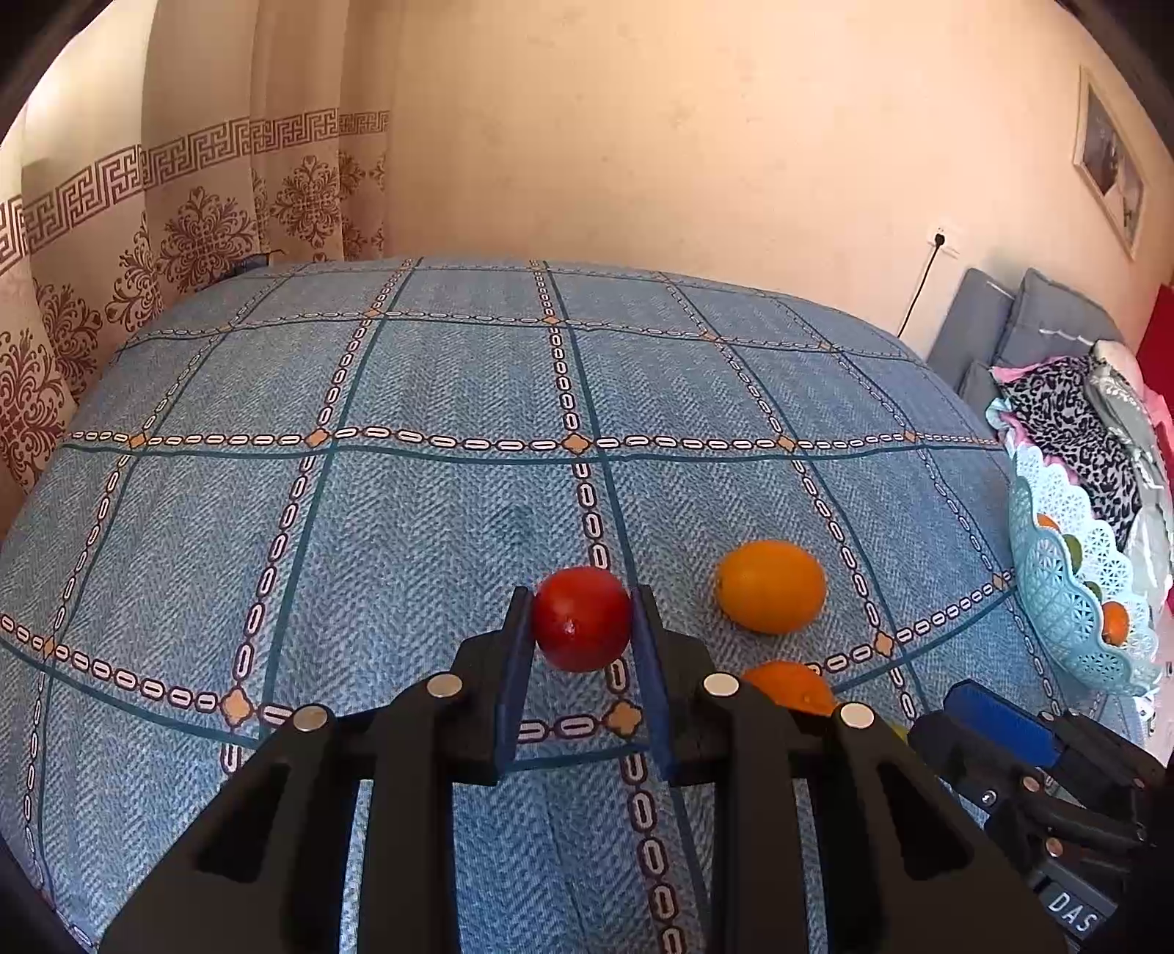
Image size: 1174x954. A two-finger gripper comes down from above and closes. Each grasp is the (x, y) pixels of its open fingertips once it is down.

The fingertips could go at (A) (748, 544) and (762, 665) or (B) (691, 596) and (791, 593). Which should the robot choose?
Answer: A

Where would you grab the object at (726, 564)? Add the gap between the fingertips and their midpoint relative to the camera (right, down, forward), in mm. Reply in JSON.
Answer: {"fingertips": [[693, 560], [817, 649]], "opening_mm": 62, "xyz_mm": [67, 46, 159]}

